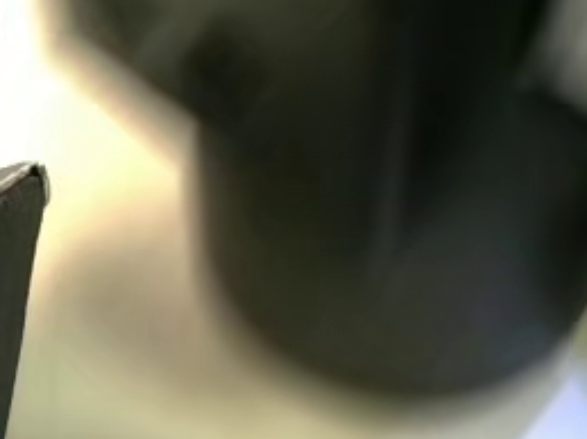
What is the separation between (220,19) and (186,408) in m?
0.048

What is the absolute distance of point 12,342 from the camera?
89 millimetres

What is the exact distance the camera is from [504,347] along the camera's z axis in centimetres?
9.4

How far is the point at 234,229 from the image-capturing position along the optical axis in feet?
0.299

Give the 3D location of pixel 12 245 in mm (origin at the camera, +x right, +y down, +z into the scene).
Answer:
(-27, 2, 87)

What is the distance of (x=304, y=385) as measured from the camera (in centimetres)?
10.0

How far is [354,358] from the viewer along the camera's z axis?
0.095 metres

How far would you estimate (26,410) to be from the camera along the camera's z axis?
0.096m

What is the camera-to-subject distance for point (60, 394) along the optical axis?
9.7 centimetres

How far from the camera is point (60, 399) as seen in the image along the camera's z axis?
0.097 metres

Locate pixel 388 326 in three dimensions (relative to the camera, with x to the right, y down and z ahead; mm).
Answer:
(9, 10, 89)

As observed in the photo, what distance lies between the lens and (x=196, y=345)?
0.334 feet

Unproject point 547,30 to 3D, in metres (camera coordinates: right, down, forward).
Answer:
(0.018, -0.014, 0.064)
